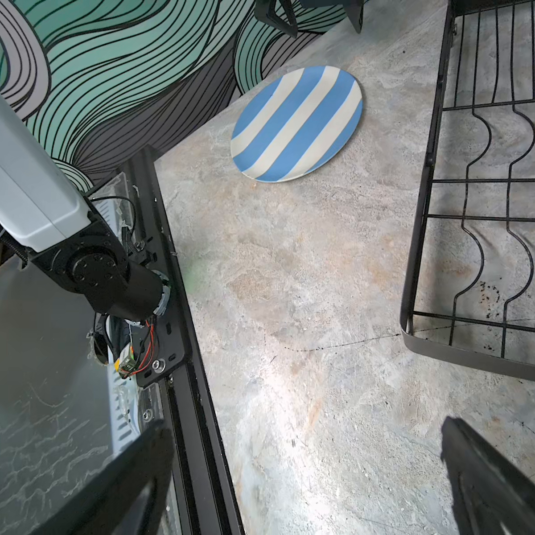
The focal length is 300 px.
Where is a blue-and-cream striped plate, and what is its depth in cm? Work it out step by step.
Position in the image: (298, 121)
Endpoints: (236, 164), (357, 83)
Apparent size = √((357 − 236)² + (164 − 83)²) = 146 px
Real size ≈ 20.4 cm
Depth = focal length × real size ÷ apparent size = 300 × 20.4 ÷ 146 = 41.9 cm
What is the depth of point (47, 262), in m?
0.26
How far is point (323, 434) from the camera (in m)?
0.27
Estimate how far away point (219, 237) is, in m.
0.41
